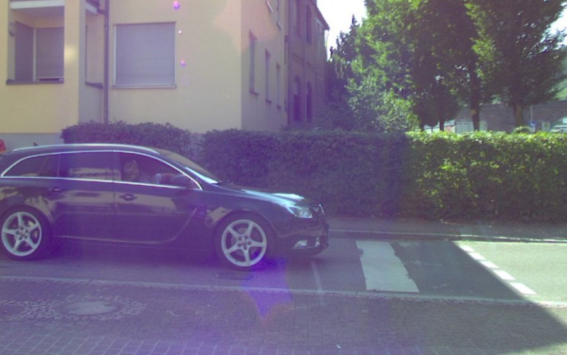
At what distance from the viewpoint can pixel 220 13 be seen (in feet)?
44.6

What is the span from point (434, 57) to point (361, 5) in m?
5.28

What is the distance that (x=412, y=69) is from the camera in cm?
2710

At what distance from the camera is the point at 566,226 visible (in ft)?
39.4

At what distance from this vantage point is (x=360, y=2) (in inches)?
1089

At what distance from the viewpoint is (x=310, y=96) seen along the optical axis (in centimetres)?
3095

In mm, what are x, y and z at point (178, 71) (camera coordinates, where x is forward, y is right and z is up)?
(13764, -2341, 2295)

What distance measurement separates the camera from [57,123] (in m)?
12.7

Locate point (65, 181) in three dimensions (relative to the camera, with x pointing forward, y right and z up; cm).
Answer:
(742, -267, -6)

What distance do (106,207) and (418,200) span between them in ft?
21.8

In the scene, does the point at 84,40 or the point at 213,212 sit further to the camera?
the point at 84,40

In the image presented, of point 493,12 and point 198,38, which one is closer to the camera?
point 198,38

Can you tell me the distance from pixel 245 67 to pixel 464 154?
5.15 m

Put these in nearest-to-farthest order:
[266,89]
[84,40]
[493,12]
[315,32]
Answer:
[84,40], [493,12], [266,89], [315,32]

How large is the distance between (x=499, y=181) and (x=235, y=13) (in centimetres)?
619

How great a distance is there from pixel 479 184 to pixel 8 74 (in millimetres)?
9755

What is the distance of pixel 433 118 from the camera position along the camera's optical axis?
103ft

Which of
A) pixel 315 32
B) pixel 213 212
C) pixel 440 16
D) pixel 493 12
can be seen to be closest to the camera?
pixel 213 212

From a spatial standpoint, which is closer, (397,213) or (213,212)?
(213,212)

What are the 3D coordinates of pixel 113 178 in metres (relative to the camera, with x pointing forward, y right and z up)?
(7.57, -2.10, -0.02)

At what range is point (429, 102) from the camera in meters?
27.0

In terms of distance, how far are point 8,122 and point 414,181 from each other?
8.38 metres

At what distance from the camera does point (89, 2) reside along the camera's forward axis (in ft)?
43.5
